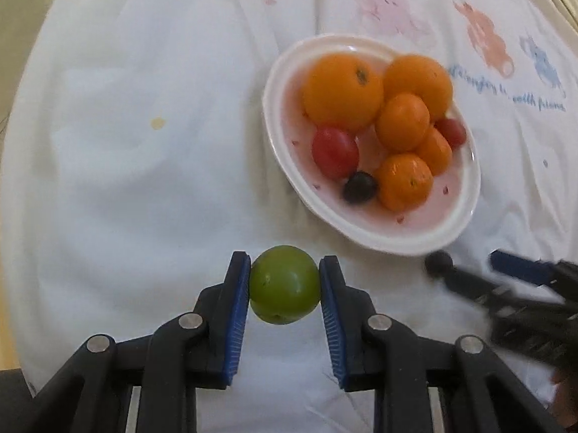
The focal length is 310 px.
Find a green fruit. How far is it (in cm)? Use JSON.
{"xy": [284, 283], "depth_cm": 11.0}
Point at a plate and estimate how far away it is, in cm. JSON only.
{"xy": [412, 242], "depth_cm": 19.6}
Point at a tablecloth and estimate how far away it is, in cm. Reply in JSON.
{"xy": [191, 74], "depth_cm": 20.9}
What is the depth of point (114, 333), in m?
0.140
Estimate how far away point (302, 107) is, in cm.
22.8
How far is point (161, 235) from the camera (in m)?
0.169
